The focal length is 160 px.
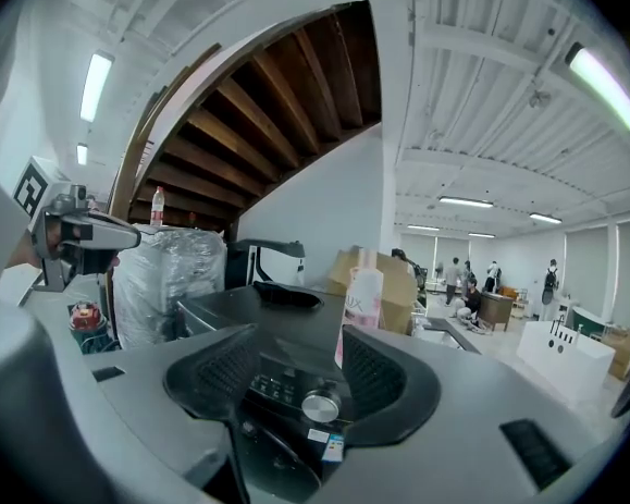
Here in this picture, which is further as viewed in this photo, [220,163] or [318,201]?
[318,201]

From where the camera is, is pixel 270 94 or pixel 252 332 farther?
pixel 270 94

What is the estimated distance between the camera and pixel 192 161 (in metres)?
0.963

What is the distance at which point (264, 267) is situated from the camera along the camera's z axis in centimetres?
129.3

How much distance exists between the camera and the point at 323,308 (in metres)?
0.585

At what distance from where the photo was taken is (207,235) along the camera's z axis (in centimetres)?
79.7

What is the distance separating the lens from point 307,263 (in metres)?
1.791

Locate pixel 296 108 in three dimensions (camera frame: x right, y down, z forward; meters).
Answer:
(-0.130, -1.119, 1.018)

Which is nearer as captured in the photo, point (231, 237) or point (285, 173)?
point (285, 173)

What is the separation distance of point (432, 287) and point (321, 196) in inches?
220.14

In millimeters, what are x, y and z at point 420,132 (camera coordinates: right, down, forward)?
(1301, -1420, 1528)

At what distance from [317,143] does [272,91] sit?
2.507ft

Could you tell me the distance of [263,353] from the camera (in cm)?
28.2

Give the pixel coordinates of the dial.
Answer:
[321,405]

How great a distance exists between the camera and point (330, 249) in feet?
5.651

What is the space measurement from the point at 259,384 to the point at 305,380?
0.106 meters

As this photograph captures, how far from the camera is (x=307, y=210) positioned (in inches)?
68.99

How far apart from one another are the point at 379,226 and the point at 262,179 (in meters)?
1.359
